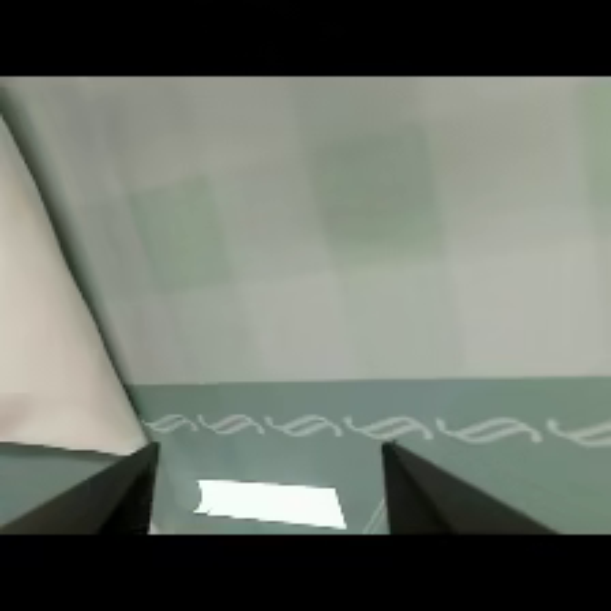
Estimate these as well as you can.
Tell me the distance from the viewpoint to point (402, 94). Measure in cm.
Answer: 18.1
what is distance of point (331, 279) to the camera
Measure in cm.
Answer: 21.6
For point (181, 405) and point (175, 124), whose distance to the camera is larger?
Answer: point (181, 405)
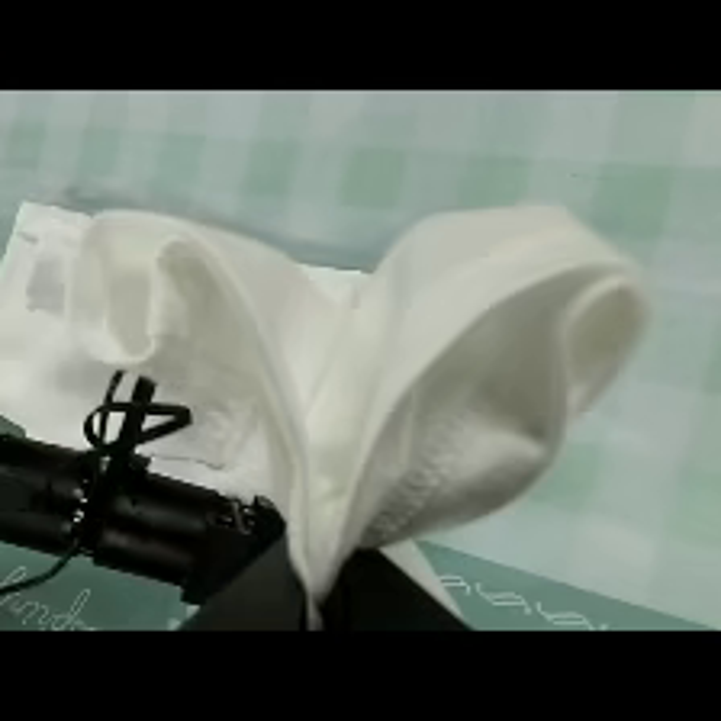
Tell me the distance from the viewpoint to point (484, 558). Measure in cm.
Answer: 42.7
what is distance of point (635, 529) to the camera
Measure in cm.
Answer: 39.5
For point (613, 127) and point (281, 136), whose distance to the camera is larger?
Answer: point (281, 136)
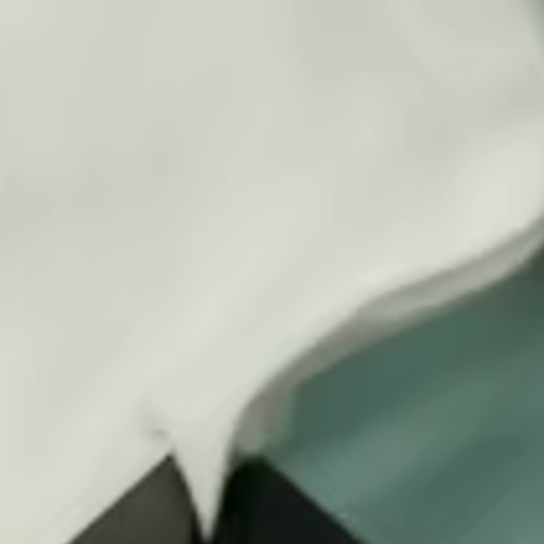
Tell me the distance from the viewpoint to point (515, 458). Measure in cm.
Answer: 20.4
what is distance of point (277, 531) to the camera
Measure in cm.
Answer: 15.7
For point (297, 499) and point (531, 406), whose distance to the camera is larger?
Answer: point (531, 406)
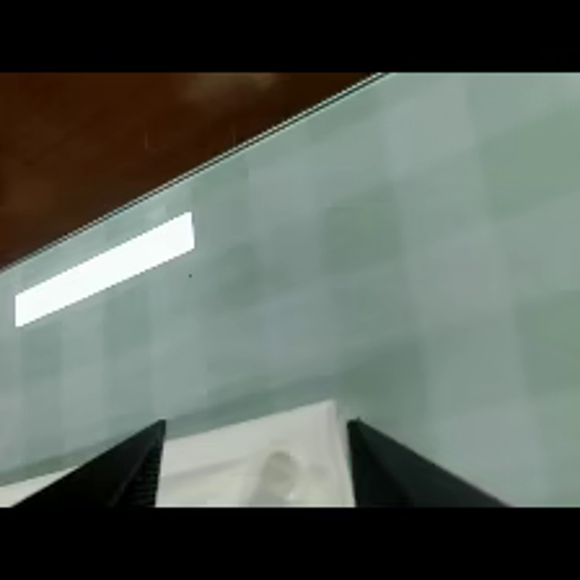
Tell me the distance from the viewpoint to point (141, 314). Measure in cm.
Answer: 35.7
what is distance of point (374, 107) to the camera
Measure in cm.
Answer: 29.7
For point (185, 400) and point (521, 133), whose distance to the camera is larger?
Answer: point (185, 400)
